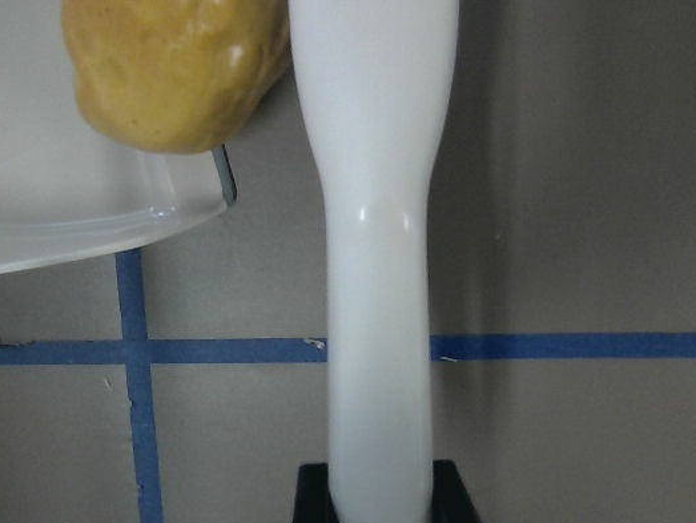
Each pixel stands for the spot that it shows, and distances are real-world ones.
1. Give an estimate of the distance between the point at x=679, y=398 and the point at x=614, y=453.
0.032 m
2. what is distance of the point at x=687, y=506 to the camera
0.241 m
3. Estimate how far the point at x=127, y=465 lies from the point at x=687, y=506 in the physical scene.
0.222 m
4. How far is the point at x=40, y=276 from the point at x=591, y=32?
0.217 m
